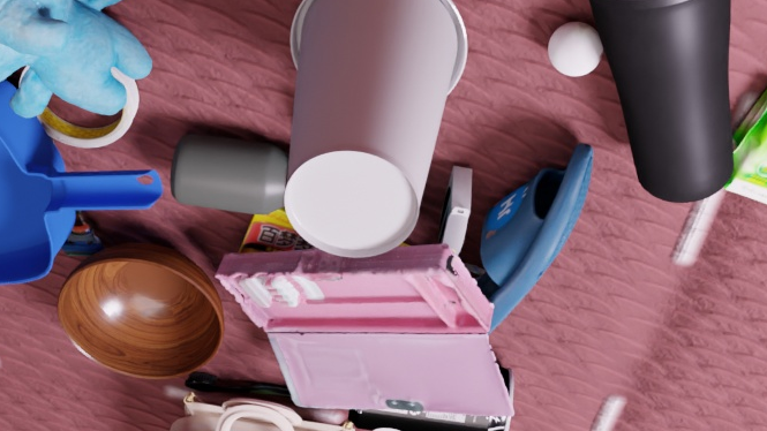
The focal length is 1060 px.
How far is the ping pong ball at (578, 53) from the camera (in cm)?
78.5
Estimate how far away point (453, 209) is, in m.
0.86
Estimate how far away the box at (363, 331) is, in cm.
89.5
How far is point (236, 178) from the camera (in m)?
0.84
